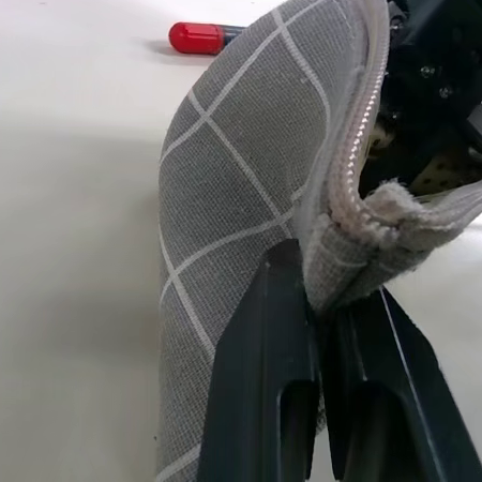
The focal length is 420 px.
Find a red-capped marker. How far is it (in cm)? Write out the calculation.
Position in the image: (189, 38)
Edges: (204, 54), (206, 24)
Size in pixels = √((206 - 204)² + (54 - 24)²) = 30 px
True size ≈ 1.8 cm
Distance from the camera = focal length × true size / size in pixels = 420 × 1.8 / 30 = 25.2 cm
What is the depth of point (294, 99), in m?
0.11
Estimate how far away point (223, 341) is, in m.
0.06
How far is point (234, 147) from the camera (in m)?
0.12
